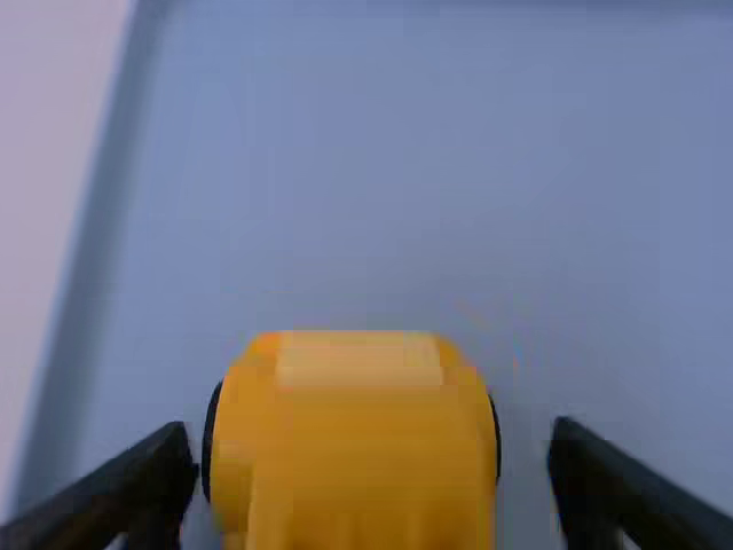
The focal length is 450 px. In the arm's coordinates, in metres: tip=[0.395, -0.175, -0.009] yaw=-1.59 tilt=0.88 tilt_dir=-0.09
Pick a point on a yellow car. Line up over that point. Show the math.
Yellow car: at (354, 458)
Where the gripper would land: (371, 445)
Offset right in the picture ≈ -0.005 m
Offset up in the picture ≈ -0.004 m
Picture right, in the arm's axes = (cos(yaw), sin(yaw)) = (cos(-1.59), sin(-1.59)) = (-0.019, -1.000)
Picture up, in the arm's axes = (-sin(yaw), cos(yaw)) = (1.000, -0.019)
Move = offset right × picture right + offset up × picture up = -0.005 × (-0.019, -1.000) + (-0.004) × (1.000, -0.019) = (-0.004, 0.005) m
New position = tip + move = (0.395, -0.175) + (-0.004, 0.005) = (0.391, -0.170) m
Distance to move = √((-0.004)² + 0.005²) = 0.006 m
Lined up already (within 0.02 m)? 0.006 < 0.02, so yes
